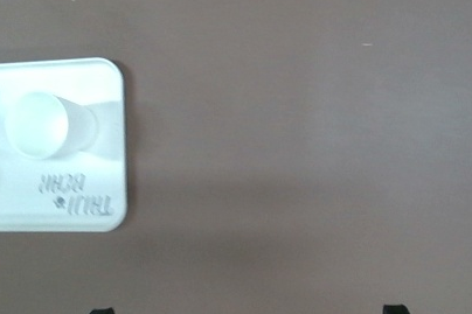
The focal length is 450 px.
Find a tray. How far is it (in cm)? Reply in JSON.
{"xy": [13, 192], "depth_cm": 59.6}
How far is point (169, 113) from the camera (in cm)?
56.8
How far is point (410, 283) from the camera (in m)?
0.53
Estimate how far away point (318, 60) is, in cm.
54.1
